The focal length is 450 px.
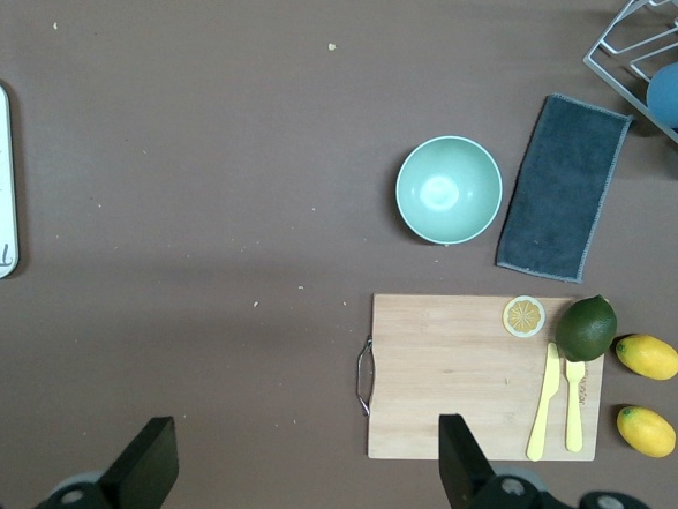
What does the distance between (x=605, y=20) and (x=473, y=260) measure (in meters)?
0.362

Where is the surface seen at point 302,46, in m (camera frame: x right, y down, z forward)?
(-0.048, -0.272, 0.585)

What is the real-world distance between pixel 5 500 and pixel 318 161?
65.6 cm

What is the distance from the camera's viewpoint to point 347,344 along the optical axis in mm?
621

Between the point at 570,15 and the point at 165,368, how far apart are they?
72.7 cm

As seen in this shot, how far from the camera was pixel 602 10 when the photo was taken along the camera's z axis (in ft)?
1.938

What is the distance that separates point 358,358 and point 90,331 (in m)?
0.372

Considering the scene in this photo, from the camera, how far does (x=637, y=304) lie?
62.8 cm

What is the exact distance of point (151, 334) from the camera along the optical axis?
614 mm

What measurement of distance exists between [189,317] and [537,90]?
56.5 cm

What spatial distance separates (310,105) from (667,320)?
23.04 inches

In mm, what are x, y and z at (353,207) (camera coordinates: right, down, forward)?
(19, -64, 606)

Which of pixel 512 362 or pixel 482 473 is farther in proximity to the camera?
pixel 512 362

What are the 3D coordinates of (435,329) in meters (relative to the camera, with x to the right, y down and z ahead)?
(0.132, 0.103, 0.612)

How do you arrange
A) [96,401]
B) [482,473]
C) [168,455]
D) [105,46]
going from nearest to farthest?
[482,473], [168,455], [105,46], [96,401]

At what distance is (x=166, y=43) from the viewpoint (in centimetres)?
58.0

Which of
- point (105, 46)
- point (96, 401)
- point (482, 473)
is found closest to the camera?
point (482, 473)

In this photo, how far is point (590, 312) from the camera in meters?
0.558

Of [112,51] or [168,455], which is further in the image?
[112,51]

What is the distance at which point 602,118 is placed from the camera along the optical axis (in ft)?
1.955

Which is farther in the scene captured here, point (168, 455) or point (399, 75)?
point (399, 75)

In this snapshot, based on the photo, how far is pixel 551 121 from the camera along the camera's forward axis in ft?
1.951

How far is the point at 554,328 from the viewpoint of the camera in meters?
0.617
